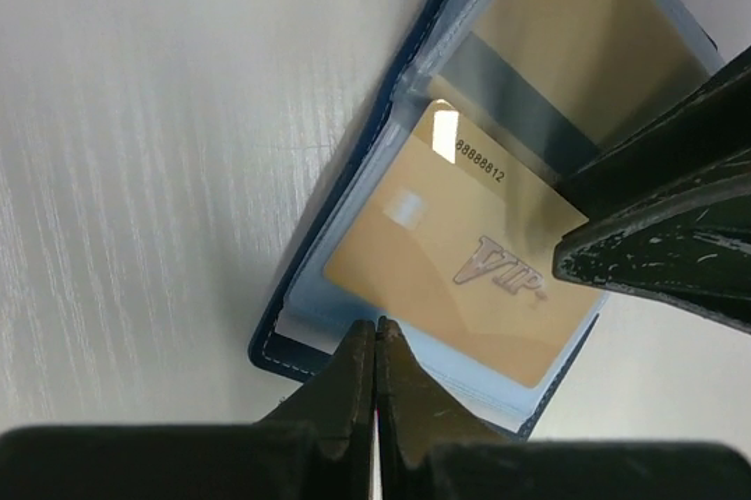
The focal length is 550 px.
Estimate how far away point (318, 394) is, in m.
0.093
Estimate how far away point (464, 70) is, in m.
0.137
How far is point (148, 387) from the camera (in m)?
0.134
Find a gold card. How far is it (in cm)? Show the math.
Location: (447, 247)
Endpoints: (428, 333), (532, 174)
Size in the image = √((532 - 428)² + (333 - 174)²) = 190 px
Actual size ≈ 5.3 cm
Distance = focal length · actual size / size in the image = 550 · 5.3 / 190 = 15.3 cm
